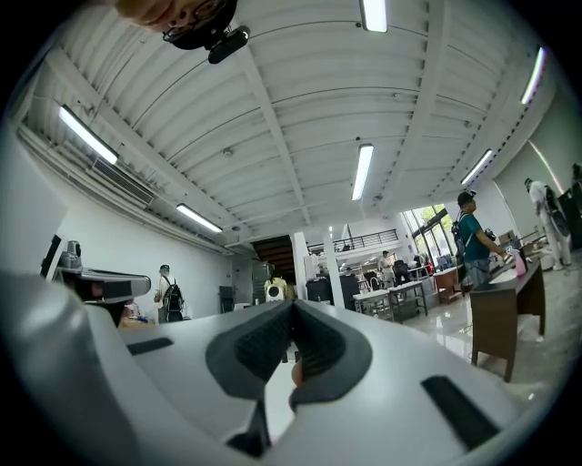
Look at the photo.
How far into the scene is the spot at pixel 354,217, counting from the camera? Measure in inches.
139.2 inches, roughly.
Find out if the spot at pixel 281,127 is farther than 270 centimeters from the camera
No.
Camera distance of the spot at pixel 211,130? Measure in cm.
Roughly 129.6 centimeters.
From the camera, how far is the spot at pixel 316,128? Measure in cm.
149.5 centimeters or so.
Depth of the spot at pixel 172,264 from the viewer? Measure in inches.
It's roughly 105.9 inches from the lens.
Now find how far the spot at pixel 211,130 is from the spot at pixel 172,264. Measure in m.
3.178 meters or so.
